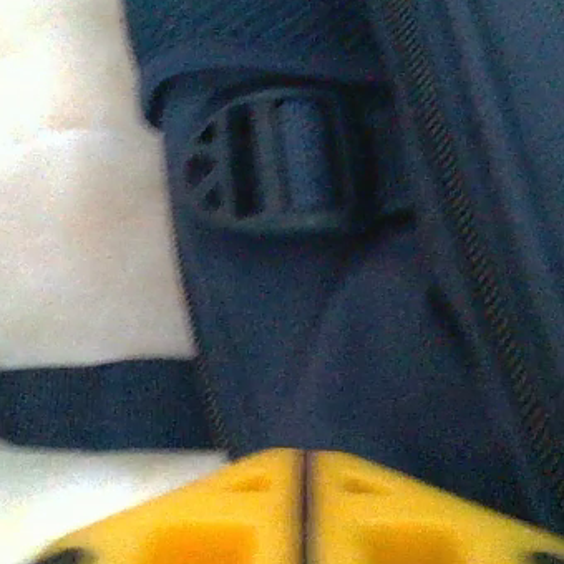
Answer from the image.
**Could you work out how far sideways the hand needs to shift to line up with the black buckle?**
left: 0.5 centimetres

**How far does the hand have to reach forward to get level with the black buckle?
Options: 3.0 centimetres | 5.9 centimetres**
5.9 centimetres

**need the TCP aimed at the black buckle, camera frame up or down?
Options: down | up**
up

